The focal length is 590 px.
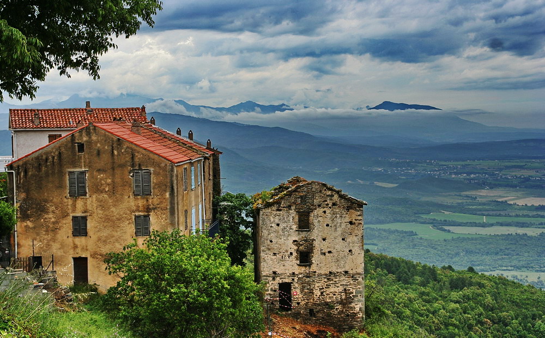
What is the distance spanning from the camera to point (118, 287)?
25875mm

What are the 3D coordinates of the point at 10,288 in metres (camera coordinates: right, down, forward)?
(-7.20, 3.28, 16.33)

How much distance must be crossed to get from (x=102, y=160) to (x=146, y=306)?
39.7 feet

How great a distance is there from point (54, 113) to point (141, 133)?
16912mm

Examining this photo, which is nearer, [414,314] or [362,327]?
[362,327]

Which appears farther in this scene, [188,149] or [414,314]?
[414,314]

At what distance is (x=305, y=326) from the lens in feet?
122

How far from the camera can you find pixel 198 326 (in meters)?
23.3

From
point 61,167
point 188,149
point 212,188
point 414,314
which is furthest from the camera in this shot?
point 414,314

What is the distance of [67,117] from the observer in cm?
4988

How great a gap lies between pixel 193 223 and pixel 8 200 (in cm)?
1061

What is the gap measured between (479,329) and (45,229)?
167 feet

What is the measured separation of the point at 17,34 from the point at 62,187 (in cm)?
1831

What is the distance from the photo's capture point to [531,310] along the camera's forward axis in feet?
246

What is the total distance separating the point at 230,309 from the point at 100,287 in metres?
12.3

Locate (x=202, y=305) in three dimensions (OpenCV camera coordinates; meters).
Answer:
(-2.78, 5.41, 23.58)

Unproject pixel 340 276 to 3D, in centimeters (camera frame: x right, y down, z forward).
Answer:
(432, 681, 3784)

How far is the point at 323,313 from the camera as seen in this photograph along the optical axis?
37844 mm

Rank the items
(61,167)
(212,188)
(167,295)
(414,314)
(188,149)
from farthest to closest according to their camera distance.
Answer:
(414,314)
(212,188)
(188,149)
(61,167)
(167,295)

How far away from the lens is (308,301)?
37719 millimetres

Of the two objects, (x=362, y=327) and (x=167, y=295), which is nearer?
(x=167, y=295)

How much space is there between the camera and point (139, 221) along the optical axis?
108 ft

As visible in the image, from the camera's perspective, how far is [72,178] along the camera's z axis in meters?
33.0
